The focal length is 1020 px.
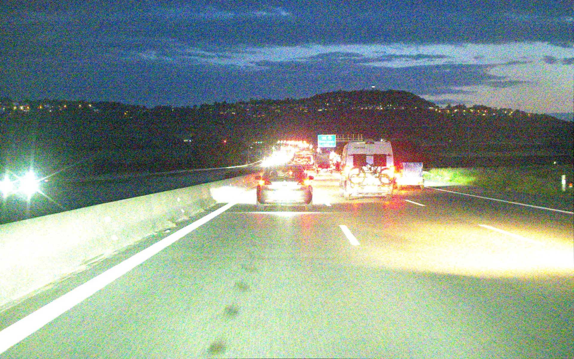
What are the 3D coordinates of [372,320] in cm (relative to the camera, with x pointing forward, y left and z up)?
(987, -84, -139)

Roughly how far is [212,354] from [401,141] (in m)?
33.5

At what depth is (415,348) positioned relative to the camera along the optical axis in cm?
845

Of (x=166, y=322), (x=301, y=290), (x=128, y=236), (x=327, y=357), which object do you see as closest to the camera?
(x=327, y=357)

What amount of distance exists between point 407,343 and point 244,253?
851cm

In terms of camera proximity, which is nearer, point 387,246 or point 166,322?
point 166,322

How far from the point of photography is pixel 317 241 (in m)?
19.8

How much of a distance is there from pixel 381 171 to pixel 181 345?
32367 millimetres

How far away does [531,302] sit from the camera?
11317 millimetres

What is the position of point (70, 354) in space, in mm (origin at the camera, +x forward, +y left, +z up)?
(8034, 1681, -1391)

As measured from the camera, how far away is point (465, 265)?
49.8 ft

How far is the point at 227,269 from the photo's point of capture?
14.4 metres

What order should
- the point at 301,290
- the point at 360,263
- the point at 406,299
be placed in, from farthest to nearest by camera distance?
the point at 360,263 > the point at 301,290 > the point at 406,299

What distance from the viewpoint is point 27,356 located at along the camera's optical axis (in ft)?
26.2

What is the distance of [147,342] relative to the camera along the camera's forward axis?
28.3 ft

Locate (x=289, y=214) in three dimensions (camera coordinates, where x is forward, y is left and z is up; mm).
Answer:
(28961, -132, -1101)

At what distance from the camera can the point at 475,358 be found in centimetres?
797

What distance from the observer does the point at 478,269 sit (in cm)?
1461

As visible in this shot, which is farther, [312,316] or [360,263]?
[360,263]

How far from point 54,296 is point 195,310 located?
1.89 metres

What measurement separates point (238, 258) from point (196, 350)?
7.83 metres

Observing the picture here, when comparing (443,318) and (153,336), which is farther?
(443,318)

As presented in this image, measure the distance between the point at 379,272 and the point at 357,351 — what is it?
19.7 feet
